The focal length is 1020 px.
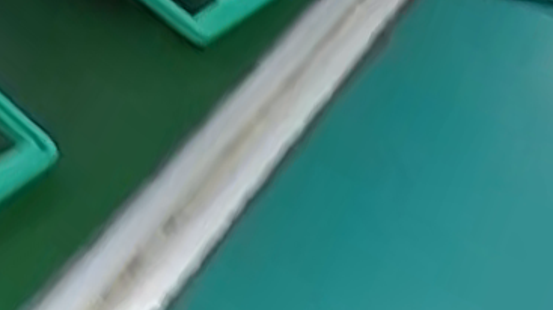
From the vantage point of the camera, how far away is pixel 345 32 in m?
0.504

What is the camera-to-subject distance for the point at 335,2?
522mm

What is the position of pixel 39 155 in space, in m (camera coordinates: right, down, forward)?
(-0.097, 0.000, 0.413)

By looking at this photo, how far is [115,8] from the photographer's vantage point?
0.512m

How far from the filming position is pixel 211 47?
19.32 inches

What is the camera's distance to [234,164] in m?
0.422

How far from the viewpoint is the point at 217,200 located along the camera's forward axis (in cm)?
40.4

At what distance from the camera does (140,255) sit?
14.95 inches

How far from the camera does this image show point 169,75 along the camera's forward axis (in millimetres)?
492

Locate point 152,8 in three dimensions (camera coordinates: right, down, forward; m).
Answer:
(-0.061, -0.073, 0.502)

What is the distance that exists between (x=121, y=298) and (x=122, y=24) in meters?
0.188

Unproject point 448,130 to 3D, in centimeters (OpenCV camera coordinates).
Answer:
(8.1, -1.2, 50.1)

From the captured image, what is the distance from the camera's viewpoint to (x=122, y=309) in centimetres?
35.9
